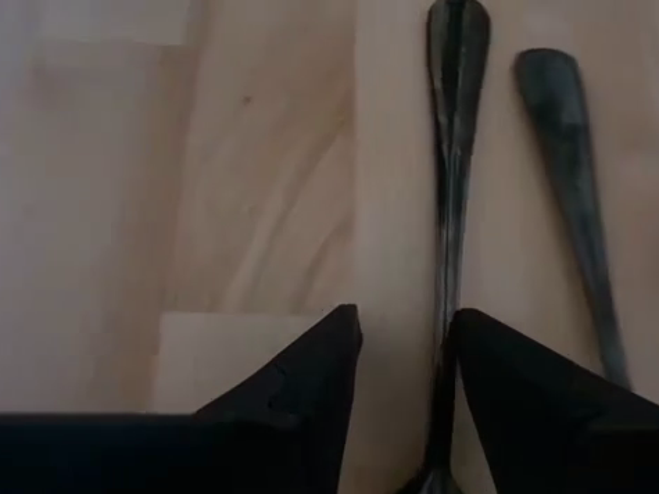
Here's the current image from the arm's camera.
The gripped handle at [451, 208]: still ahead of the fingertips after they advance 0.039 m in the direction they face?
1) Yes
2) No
2
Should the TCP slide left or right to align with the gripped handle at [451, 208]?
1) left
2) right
2
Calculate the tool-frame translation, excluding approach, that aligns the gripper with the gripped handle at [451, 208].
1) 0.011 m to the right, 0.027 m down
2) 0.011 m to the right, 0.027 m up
2
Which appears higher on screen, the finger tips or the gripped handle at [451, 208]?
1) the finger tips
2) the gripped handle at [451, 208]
2
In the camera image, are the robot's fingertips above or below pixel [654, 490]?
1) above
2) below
1
